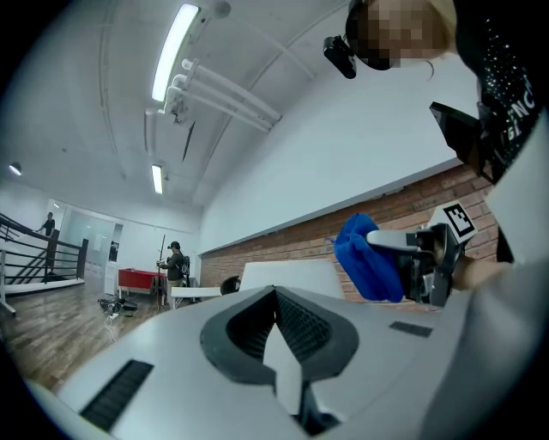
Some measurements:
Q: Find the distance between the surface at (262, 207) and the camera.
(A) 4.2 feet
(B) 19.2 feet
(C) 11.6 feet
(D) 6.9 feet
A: (A) 4.2 feet
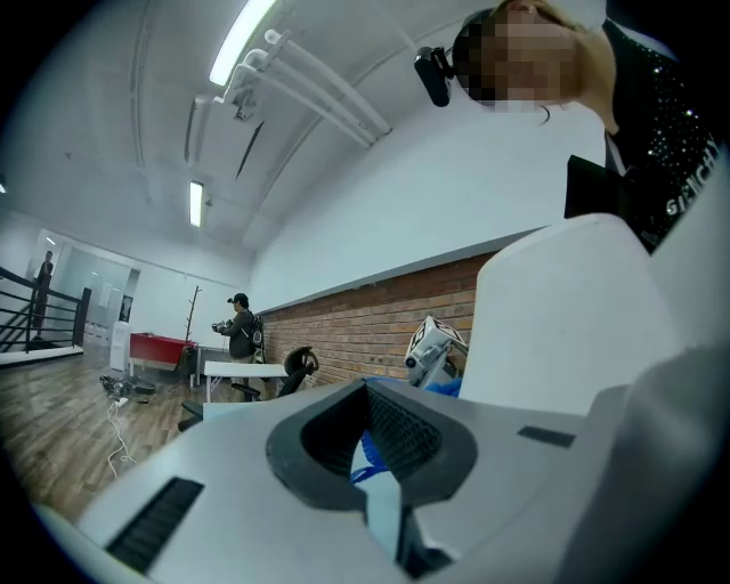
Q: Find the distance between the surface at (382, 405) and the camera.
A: 0.3 feet
